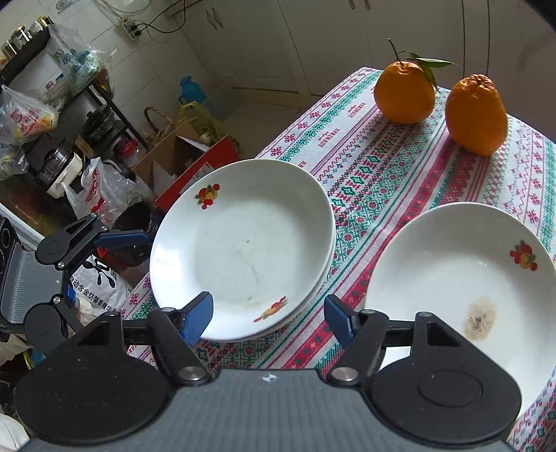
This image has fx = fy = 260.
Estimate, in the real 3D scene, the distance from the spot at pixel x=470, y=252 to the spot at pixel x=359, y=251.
Estimated: 4.2 inches.
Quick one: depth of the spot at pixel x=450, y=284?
It's roughly 6.9 inches from the lens.
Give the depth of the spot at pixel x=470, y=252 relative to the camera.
About 7.0 inches.
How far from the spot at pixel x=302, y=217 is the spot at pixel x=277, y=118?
Roughly 50.9 inches.
